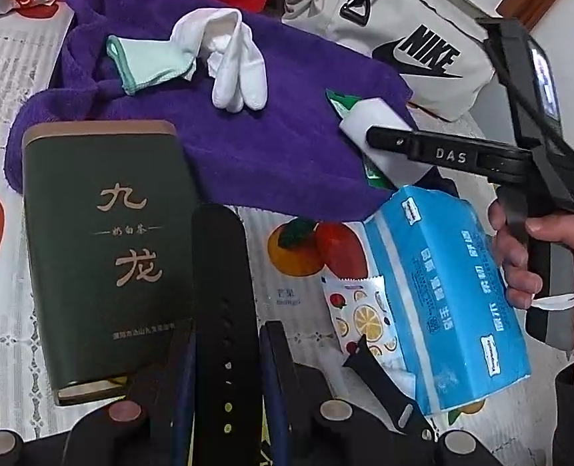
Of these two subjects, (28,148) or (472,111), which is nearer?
(28,148)

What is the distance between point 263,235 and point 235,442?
181 mm

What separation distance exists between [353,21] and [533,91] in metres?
0.248

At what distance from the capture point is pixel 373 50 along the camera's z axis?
43.4cm

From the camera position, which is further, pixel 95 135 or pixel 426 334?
pixel 426 334

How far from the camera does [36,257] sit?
5.32 inches

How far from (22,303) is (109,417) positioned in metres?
0.137

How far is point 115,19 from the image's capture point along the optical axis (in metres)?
0.303

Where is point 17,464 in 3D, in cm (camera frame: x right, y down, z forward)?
(-4.8, 4.4, 5.5)

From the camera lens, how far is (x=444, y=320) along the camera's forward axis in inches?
9.70

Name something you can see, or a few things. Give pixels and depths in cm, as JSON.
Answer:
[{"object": "dark green box", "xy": [108, 252], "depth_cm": 14.6}, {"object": "blue tissue pack", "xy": [448, 293], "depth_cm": 24.8}, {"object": "pale green cloth", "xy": [150, 66], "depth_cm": 27.5}, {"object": "small fruit-print sachet", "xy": [358, 305], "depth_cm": 27.2}, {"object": "black watch strap", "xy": [223, 333], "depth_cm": 11.0}]

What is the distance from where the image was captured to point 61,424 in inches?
6.06

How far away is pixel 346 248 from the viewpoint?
11.97 inches

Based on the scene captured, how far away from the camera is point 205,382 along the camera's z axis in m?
0.101

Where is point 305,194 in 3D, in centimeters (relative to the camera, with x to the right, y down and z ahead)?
(1.3, -2.6, 27.7)

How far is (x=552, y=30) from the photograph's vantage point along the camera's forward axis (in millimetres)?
573

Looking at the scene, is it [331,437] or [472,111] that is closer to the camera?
[331,437]

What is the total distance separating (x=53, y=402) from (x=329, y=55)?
1.323 feet
